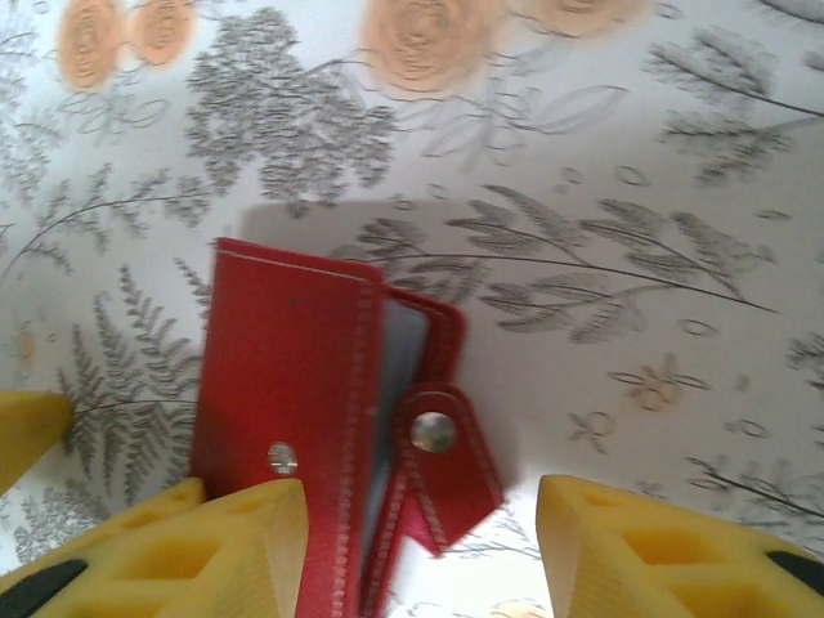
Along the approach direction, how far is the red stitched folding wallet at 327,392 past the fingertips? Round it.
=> 1 in
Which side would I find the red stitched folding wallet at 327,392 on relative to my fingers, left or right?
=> Left
